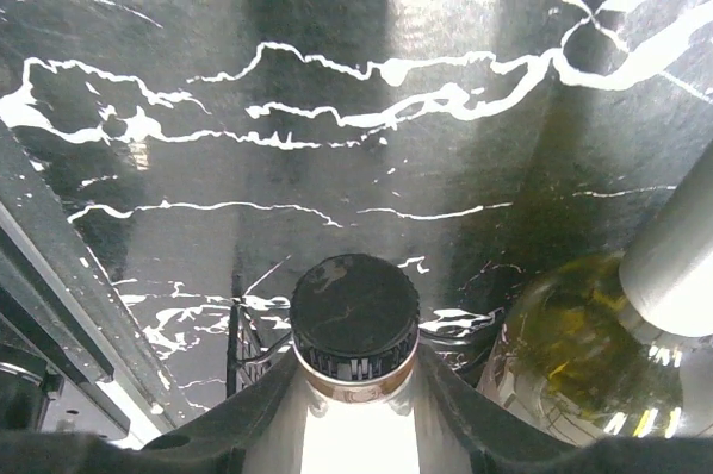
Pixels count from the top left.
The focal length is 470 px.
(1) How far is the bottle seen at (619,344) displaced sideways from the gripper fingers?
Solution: 7.3 cm right.
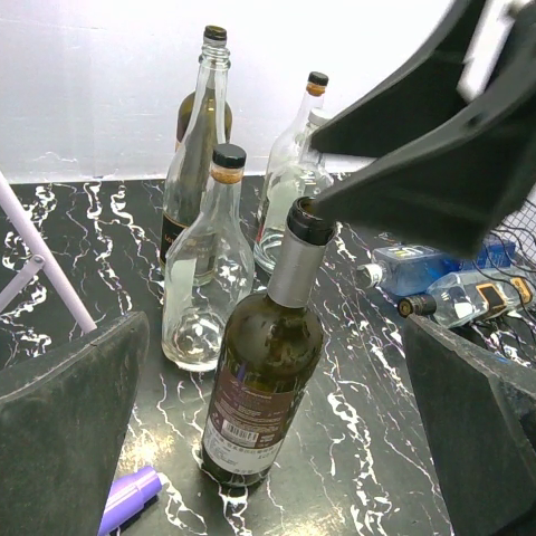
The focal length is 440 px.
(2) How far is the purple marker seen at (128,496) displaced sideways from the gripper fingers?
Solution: 12.4 cm left.
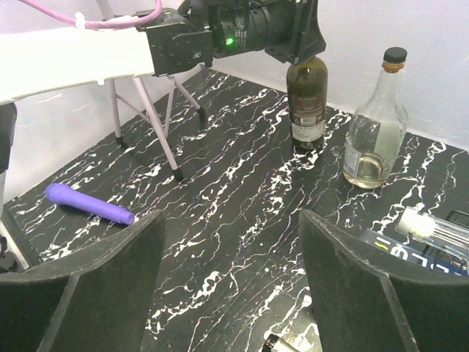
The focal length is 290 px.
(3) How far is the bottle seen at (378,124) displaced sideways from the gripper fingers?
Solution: 23.0 cm right.
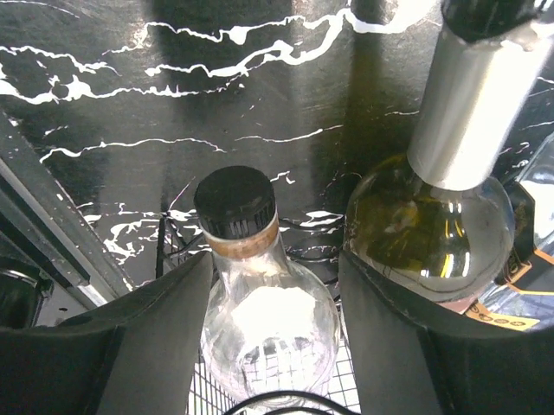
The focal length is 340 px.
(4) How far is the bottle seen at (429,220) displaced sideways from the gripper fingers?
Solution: 6.2 cm right.
